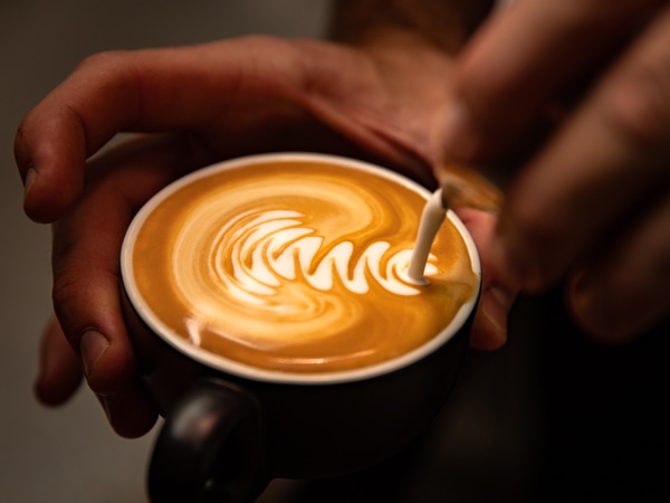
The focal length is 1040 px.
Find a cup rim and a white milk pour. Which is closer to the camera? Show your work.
Cup rim: at (275, 373), depth: about 25.4 cm
White milk pour: at (426, 237), depth: about 28.3 cm
Depths: 25.4 < 28.3
Closer to the camera: cup rim
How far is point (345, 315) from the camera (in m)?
0.278
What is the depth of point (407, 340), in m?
0.269
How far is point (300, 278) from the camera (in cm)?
29.0
